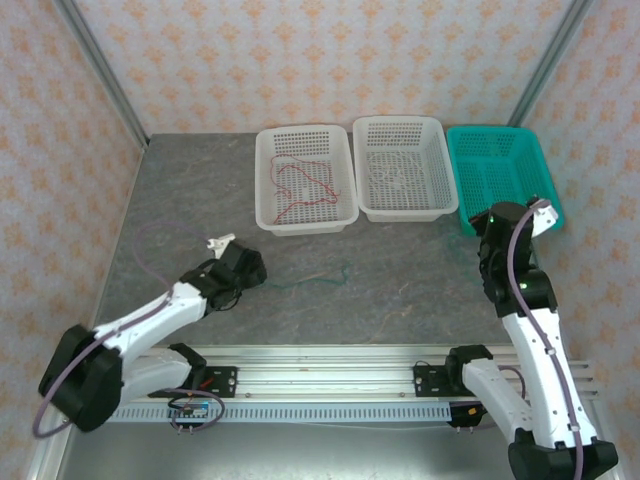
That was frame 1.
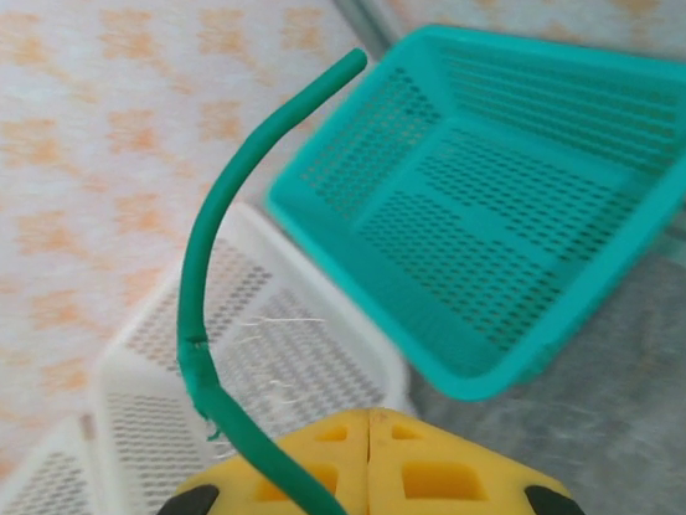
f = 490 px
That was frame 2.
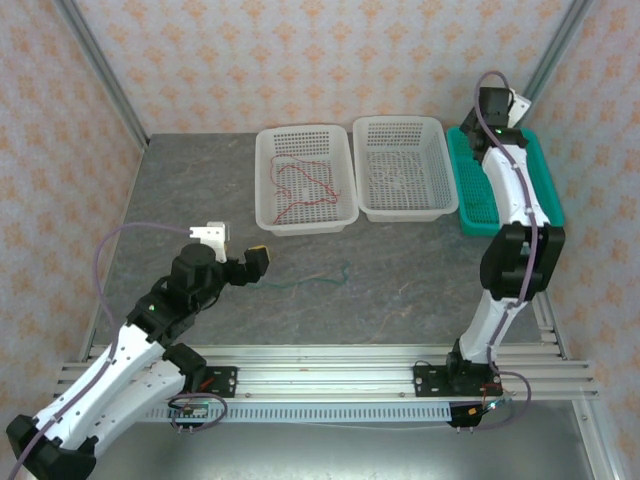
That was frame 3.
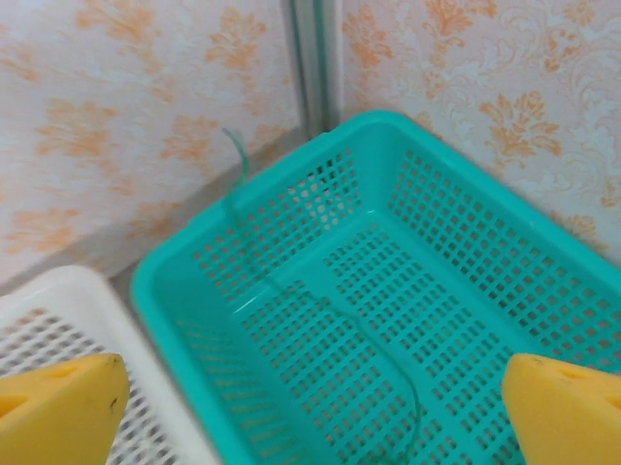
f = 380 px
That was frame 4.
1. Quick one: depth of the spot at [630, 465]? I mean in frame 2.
Roughly 300 millimetres from the viewpoint.
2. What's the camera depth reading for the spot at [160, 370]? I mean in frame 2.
About 581 millimetres from the camera.
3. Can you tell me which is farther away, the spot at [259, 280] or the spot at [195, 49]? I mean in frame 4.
The spot at [259, 280] is the more distant one.
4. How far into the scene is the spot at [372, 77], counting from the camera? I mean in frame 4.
337 millimetres.
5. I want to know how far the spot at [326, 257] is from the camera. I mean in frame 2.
Depth: 412 millimetres.
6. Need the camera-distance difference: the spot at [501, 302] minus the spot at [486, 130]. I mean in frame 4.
By about 56 millimetres.
